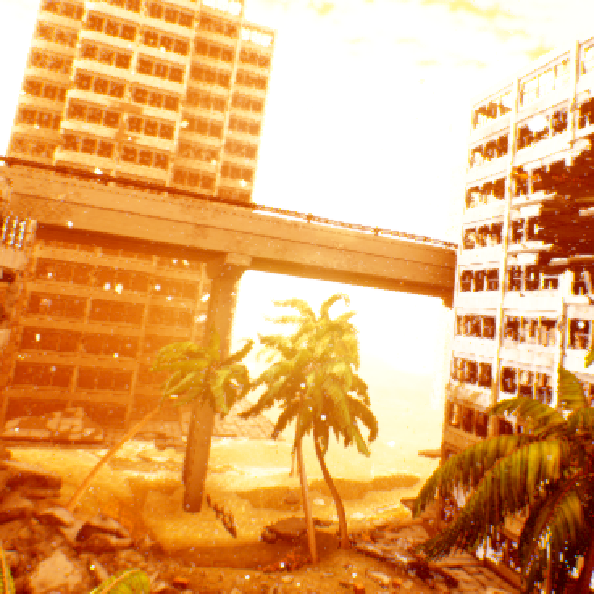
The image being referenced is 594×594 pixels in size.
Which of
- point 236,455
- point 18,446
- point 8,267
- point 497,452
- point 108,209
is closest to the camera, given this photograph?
point 497,452

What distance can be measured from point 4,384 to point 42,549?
32214mm

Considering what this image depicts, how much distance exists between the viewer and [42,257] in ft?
155

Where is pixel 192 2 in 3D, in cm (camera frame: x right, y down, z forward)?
(-1058, -3027, 5082)

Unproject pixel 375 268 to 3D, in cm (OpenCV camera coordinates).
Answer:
(584, -221, 3753)

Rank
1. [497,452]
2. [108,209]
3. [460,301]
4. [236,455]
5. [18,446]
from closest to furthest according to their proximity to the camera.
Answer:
[497,452] → [108,209] → [460,301] → [18,446] → [236,455]

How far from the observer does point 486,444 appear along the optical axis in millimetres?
12500

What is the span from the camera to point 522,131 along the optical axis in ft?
109

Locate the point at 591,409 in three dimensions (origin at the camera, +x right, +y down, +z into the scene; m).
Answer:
(6.32, 2.36, 10.93)

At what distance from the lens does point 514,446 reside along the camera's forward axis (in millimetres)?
12197

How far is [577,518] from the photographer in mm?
10387

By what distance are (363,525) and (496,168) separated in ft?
85.0

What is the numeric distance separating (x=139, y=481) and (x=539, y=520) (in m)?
33.1

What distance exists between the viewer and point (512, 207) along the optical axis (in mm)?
31119

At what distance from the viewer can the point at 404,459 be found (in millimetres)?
51543

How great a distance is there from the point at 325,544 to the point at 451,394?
1223cm

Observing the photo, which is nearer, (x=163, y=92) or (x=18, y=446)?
(x=18, y=446)

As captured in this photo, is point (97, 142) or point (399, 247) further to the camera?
point (97, 142)

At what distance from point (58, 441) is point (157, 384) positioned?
12.0 meters

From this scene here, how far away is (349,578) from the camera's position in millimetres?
25987

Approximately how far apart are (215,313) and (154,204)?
368 inches

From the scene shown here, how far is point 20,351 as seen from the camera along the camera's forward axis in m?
47.1
